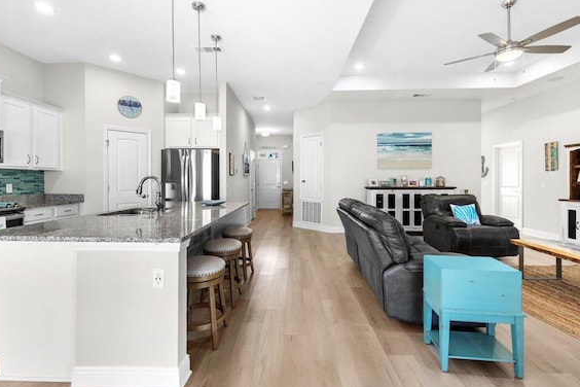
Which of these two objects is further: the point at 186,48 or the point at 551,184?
the point at 551,184

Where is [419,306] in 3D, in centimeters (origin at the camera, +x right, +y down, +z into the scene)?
(105, 91, 237)

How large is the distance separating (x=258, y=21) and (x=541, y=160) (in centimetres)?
637

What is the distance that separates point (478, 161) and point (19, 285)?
7613 mm

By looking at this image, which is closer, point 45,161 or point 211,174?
point 45,161

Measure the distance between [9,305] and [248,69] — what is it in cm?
399

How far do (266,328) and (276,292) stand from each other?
713mm

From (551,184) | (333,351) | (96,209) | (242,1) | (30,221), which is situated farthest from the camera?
(551,184)

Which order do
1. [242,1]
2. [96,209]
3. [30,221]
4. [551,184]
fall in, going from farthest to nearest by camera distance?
[551,184], [96,209], [30,221], [242,1]

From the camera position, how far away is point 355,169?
647 cm

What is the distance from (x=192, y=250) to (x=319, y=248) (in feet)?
8.34

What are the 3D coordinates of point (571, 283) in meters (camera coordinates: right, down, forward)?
(3.17, 1.01, 3.30)

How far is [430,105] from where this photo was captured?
250 inches

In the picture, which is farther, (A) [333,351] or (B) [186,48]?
(B) [186,48]

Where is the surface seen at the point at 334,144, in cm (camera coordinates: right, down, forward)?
(102, -113, 646)

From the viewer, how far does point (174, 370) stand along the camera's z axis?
64.9 inches

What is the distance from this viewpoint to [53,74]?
4.16m

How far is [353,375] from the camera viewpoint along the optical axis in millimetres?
1806

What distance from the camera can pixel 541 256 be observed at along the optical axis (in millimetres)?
4341

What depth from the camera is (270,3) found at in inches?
109

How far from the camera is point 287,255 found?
14.8ft

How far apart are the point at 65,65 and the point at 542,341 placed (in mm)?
6400

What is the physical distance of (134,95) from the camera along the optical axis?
468 centimetres
